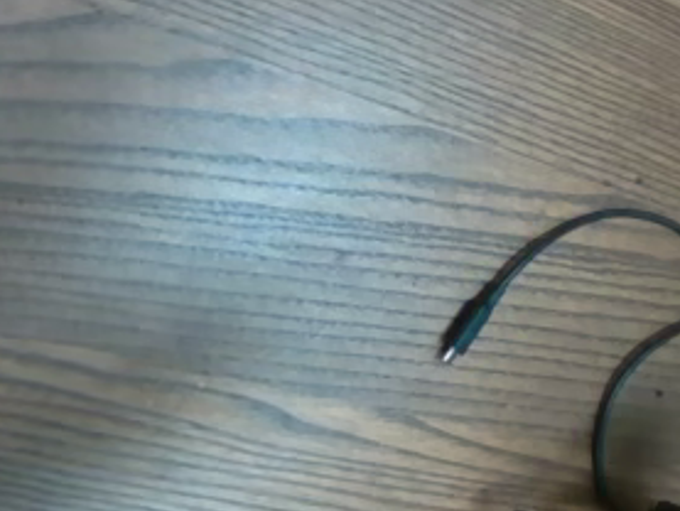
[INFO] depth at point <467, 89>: 0.342 metres
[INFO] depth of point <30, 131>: 0.299 metres
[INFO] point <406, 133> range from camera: 0.335 metres
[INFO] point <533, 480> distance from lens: 0.357 metres
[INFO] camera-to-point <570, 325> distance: 0.359 metres
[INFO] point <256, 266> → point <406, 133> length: 0.083 metres
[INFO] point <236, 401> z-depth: 0.320 metres
